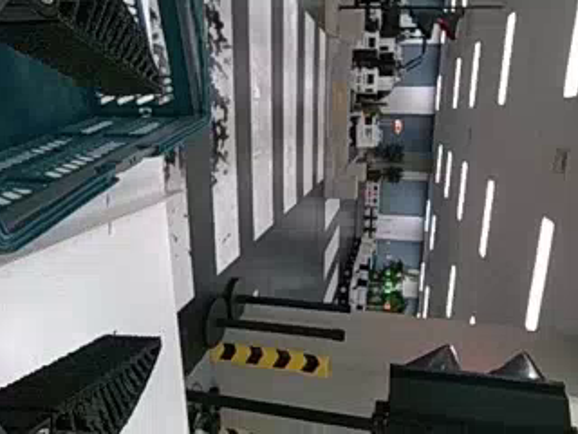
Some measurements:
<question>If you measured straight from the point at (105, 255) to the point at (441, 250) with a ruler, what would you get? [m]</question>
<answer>around 10.59 m</answer>
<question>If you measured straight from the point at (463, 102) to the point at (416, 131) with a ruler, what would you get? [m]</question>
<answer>around 4.28 m</answer>
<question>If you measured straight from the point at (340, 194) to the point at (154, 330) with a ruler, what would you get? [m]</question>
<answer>around 6.30 m</answer>
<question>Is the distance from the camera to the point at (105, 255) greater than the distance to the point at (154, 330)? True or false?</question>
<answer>false</answer>
